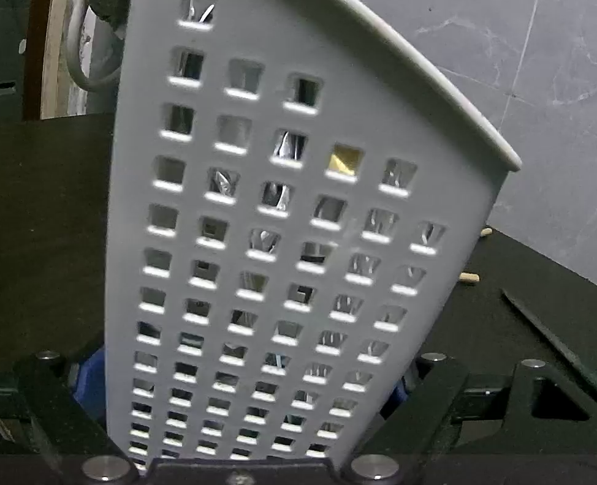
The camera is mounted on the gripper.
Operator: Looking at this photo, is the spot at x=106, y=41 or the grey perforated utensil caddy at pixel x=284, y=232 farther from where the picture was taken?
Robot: spot at x=106, y=41
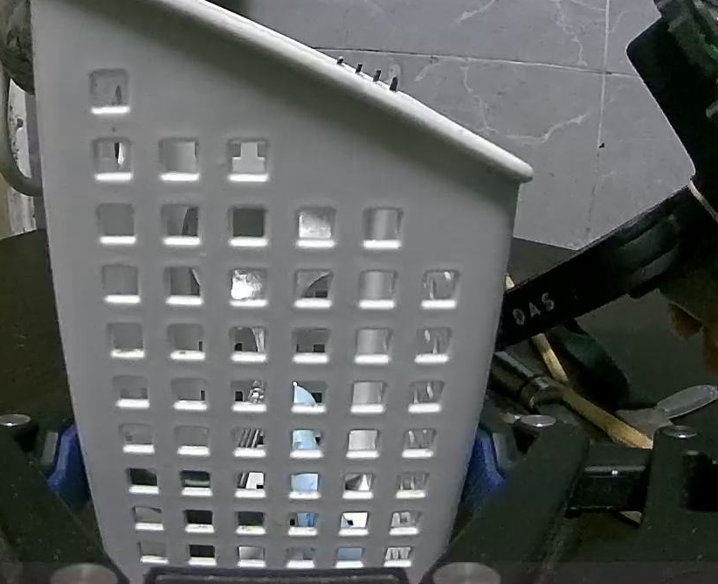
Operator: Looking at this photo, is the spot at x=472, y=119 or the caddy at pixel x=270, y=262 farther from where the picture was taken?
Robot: spot at x=472, y=119
